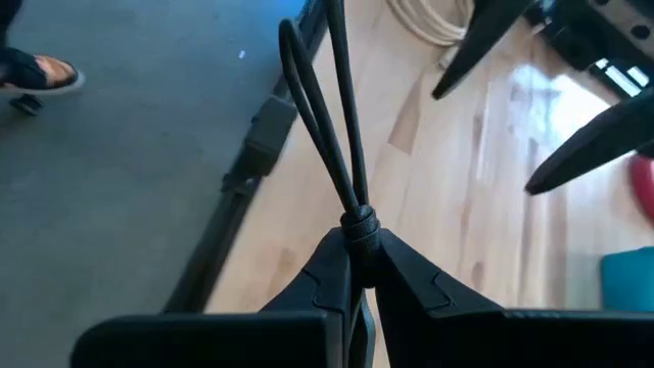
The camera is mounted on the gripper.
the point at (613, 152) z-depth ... 10.6cm
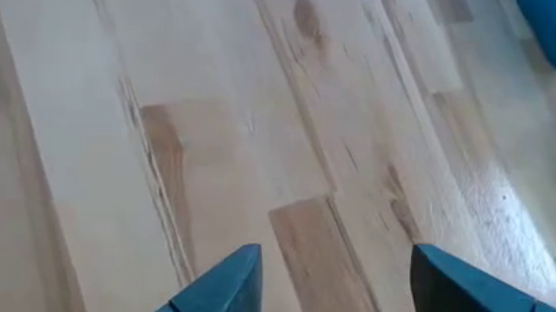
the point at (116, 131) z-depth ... 20.3cm
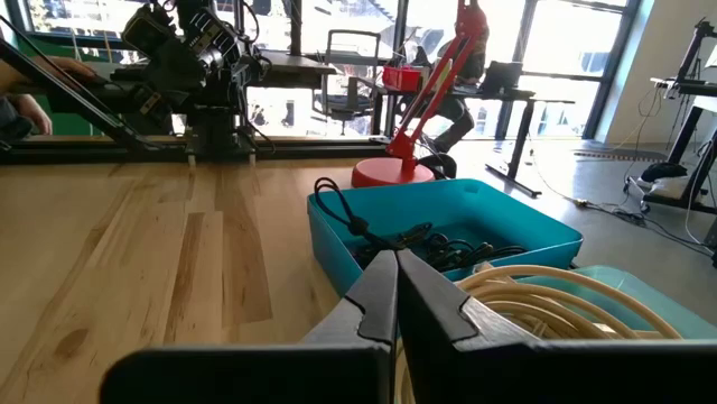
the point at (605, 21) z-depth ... 425.5cm
